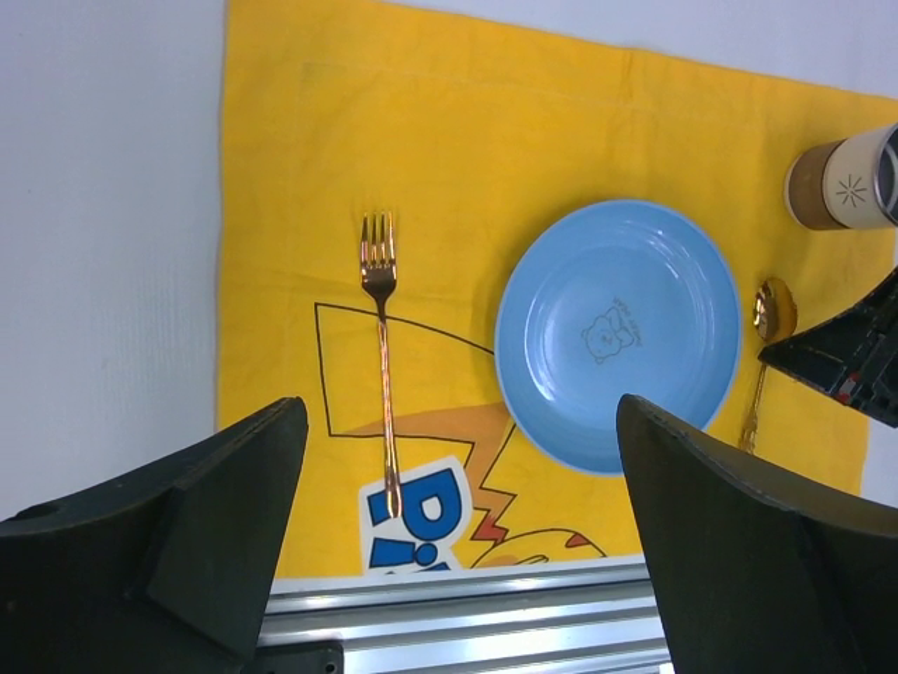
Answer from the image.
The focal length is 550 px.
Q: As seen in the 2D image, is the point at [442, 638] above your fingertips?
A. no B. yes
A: A.
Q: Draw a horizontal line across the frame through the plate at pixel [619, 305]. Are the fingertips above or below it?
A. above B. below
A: B.
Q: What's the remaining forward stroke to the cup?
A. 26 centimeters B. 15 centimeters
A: A.
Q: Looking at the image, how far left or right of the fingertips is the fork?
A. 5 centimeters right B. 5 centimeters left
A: B.
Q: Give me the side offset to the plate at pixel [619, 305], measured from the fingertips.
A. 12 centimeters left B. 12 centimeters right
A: B.
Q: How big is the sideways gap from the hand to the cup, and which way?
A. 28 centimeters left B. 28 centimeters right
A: B.
